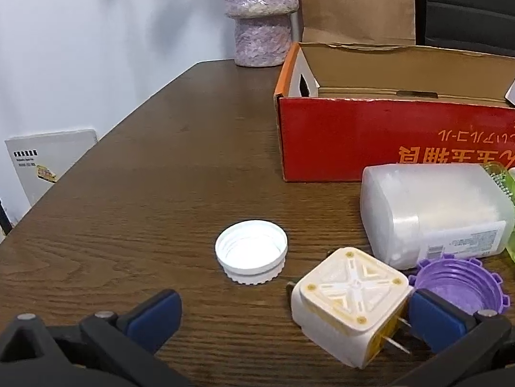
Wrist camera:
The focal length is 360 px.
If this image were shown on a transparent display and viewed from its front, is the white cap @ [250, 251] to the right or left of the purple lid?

Left.

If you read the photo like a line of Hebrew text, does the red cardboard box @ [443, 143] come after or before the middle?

Before.

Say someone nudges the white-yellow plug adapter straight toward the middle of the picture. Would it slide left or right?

Left.

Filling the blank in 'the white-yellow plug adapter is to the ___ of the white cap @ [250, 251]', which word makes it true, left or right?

Right.

